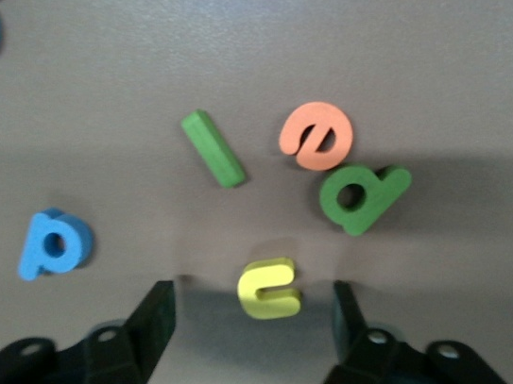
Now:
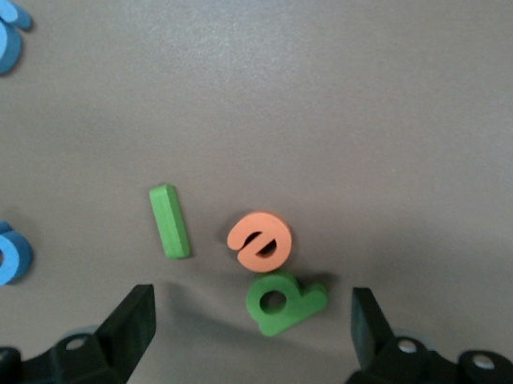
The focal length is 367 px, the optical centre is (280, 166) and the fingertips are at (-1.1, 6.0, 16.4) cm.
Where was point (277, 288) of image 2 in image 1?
[351, 181]
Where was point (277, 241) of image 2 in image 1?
[334, 128]
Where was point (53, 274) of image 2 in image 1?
[118, 245]
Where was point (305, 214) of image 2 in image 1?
[356, 94]
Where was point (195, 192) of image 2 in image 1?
[229, 109]
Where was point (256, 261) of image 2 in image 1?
[319, 159]
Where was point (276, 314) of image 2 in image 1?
[359, 209]
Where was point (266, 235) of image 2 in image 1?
[321, 126]
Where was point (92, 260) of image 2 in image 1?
[150, 219]
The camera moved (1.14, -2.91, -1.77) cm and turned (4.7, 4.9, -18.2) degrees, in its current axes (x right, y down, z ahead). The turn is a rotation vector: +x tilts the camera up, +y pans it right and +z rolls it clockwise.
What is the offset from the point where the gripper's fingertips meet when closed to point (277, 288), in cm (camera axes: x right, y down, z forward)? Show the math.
In image 1: (351, 181)
Lens distortion: small
Corrected for the turn = (351, 181) rotated by (-4.7, -4.9, 18.2) degrees = (307, 227)
Parallax in y = 227 − 288 = -61 px
Pixels from centre = 227 − 166 = 61 px
Depth = (focal length × move down − pixels from centre × move ahead) / parallax = (367 × (-2.91) − 61 × (-1.77)) / (-61) = (-1067.97 − (-107.97)) / (-61) = -960 / (-61) = 15.7 cm
Right of the camera = (x − centre x) × depth / focal length = (277 − 280) × 15.7 / 367 = -0.1 cm
Down from the camera = (y − centre y) × depth / focal length = (288 − 166) × 15.7 / 367 = 5.2 cm
From the fingertips = (right, down, depth) − fingertips = (-0.1, 5.2, 15.7) − (-1.1, 6.0, 16.4) = (1.0, -0.8, -0.7) cm
If I closed now, would that point be between the fingertips? yes
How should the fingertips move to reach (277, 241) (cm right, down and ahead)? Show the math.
In image 1: (334, 128)
Lens distortion: small
Corrected for the turn = (334, 128) rotated by (-4.7, -4.9, 18.2) degrees = (307, 172)
Parallax in y = 172 − 241 = -69 px
Pixels from centre = 172 − 166 = 6 px
Depth = (focal length × move down − pixels from centre × move ahead) / parallax = (367 × (-2.91) − 6 × (-1.77)) / (-69) = (-1067.97 − (-10.62)) / (-69) = -1057.35 / (-69) = 15.3 cm
Right of the camera = (x − centre x) × depth / focal length = (277 − 280) × 15.3 / 367 = -0.1 cm
Down from the camera = (y − centre y) × depth / focal length = (241 − 166) × 15.3 / 367 = 3.1 cm
From the fingertips = (right, down, depth) − fingertips = (-0.1, 3.1, 15.3) − (-1.1, 6.0, 16.4) = (1.0, -2.9, -1.1) cm
If I closed now, would that point be between the fingertips? no
